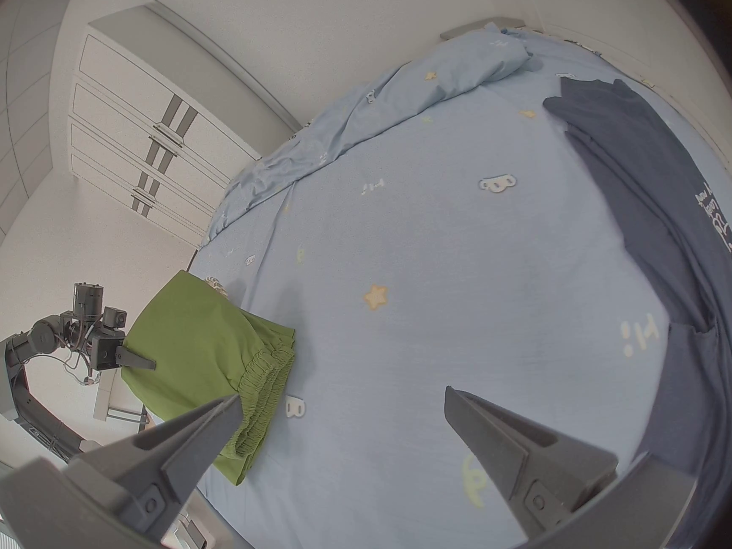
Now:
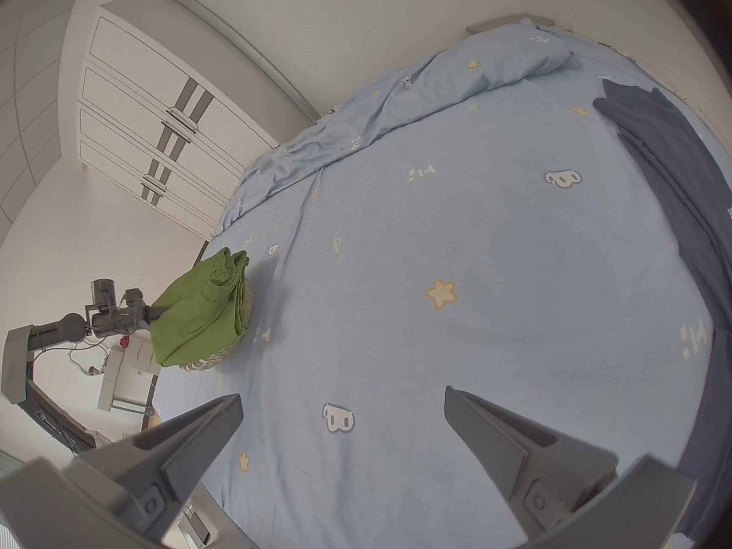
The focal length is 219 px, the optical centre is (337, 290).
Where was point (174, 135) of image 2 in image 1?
[161, 149]
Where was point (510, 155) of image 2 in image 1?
[451, 165]
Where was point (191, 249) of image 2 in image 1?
[181, 258]
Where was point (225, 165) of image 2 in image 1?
[211, 177]
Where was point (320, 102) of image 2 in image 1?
[301, 114]
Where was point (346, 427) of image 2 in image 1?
[299, 414]
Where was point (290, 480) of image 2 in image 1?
[257, 463]
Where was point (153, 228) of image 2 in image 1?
[143, 239]
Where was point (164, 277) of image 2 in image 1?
[154, 284]
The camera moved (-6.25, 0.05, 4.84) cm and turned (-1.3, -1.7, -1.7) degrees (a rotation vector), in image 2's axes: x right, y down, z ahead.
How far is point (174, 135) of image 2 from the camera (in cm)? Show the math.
In image 1: (161, 149)
Lens distortion: too large to triangulate
Depth: about 104.3 cm
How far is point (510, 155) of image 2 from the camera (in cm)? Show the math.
In image 1: (451, 165)
Lens distortion: too large to triangulate
Depth: about 25.0 cm
